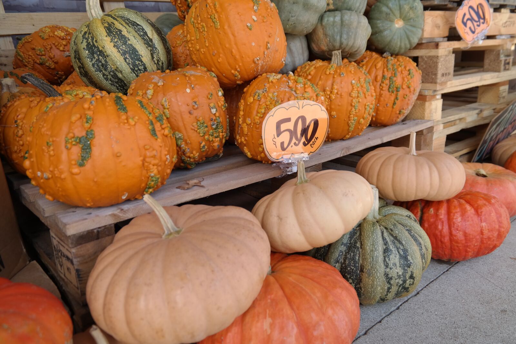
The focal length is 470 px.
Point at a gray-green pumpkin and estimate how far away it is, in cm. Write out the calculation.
Location: (380, 253)
Opposite edges: (340, 271), (425, 234)
Apparent size = sqrt((425 - 340)**2 + (271 - 234)**2) = 93 px
Actual size ~ 22.7 cm
Distance = focal length * actual size / apparent size = 470 * 22.7 / 93 = 114.7 cm
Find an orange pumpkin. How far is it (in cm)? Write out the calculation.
Location: (100, 151)
Opposite edges: (24, 161), (174, 141)
Apparent size = sqrt((174 - 24)**2 + (161 - 141)**2) = 151 px
Actual size ~ 29.8 cm
Distance = focal length * actual size / apparent size = 470 * 29.8 / 151 = 92.8 cm
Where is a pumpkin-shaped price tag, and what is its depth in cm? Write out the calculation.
Location: (294, 130)
Opposite edges: (263, 147), (326, 111)
Apparent size = sqrt((326 - 263)**2 + (147 - 111)**2) = 73 px
Actual size ~ 18.1 cm
Distance = focal length * actual size / apparent size = 470 * 18.1 / 73 = 116.5 cm
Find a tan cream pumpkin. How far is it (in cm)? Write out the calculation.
Location: (313, 209)
Opposite edges: (263, 228), (370, 187)
Apparent size = sqrt((370 - 263)**2 + (228 - 187)**2) = 115 px
Actual size ~ 24.8 cm
Distance = focal length * actual size / apparent size = 470 * 24.8 / 115 = 101.4 cm
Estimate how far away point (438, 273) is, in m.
1.307
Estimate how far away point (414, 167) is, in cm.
125.4
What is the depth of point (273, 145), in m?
1.149
